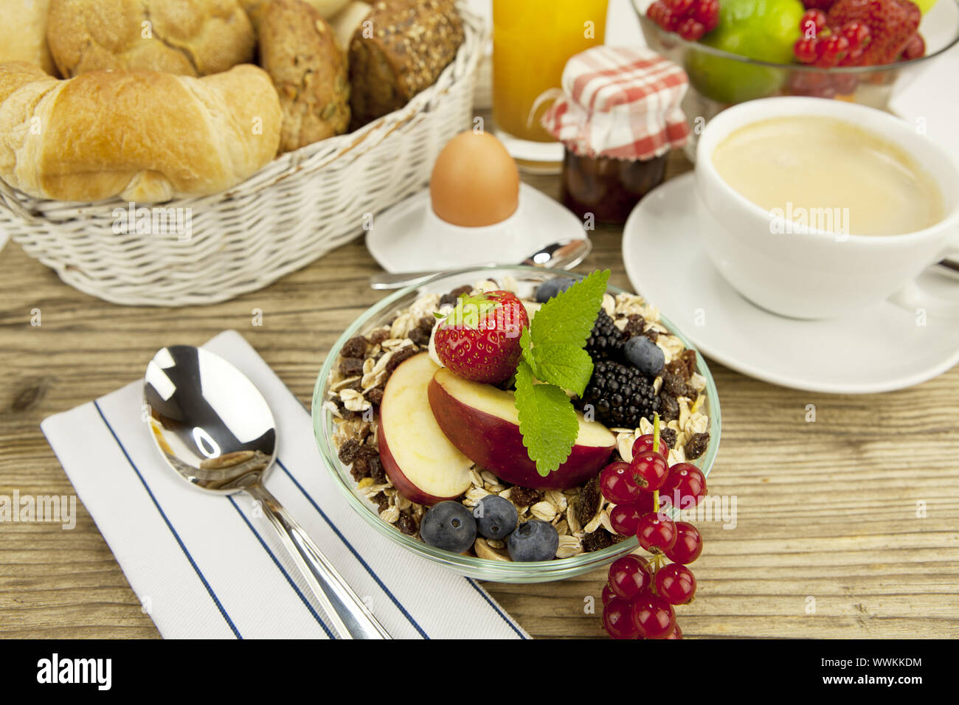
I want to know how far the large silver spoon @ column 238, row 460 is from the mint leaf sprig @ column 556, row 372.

About 0.126 m.

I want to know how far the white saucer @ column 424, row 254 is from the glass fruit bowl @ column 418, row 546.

About 0.187 m.

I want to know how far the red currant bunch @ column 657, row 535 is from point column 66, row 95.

About 0.271 m.

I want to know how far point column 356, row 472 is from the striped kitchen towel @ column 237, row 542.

About 0.051 m.

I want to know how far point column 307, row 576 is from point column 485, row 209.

About 0.198 m.

